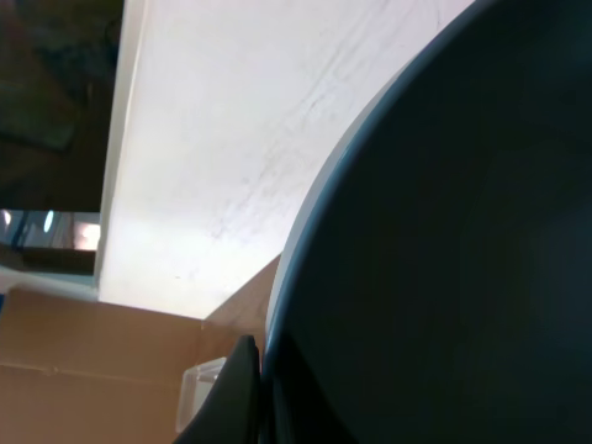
Taking depth into account, what's the distance between the surface at (46, 215) and the surface at (178, 43)? Use cm. 112.0
Range to the surface at (75, 181)? Use cm. 136.2
Is the surface at (210, 280) nearer to the point the photo was taken from than the surface at (210, 248)? no
Camera distance of the surface at (46, 215)? Use cm. 125.9
